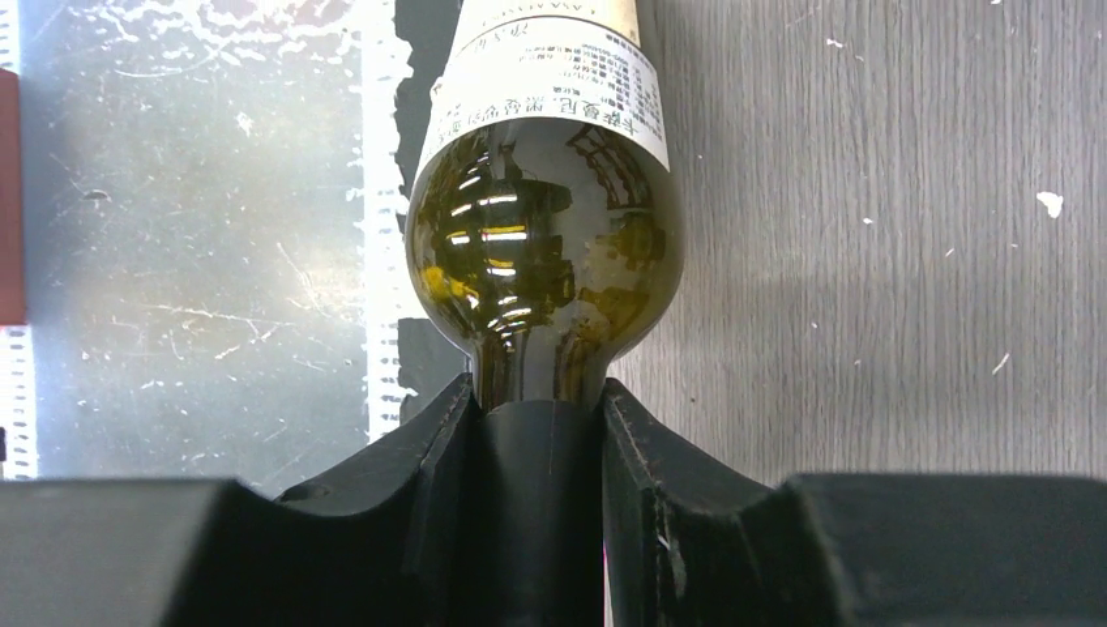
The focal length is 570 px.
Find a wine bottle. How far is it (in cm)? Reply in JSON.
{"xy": [543, 234], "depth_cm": 12.3}
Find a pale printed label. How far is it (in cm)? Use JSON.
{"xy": [547, 68], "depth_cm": 13.8}
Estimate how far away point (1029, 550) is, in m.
0.031
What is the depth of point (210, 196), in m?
0.375
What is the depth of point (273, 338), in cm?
35.9
